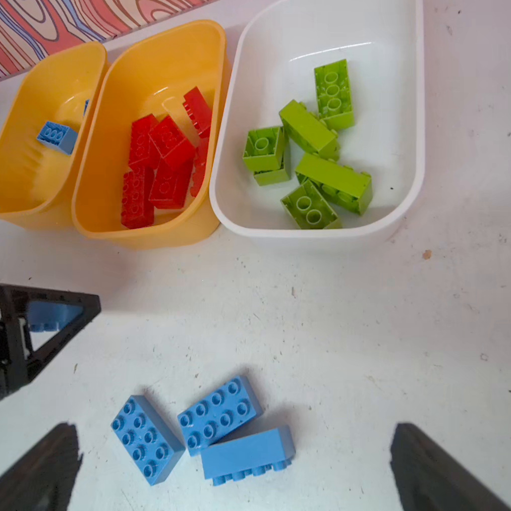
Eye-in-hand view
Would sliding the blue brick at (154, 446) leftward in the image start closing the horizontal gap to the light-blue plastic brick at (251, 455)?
no
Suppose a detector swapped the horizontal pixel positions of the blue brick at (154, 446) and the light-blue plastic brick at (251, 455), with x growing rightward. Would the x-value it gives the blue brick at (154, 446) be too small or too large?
too large
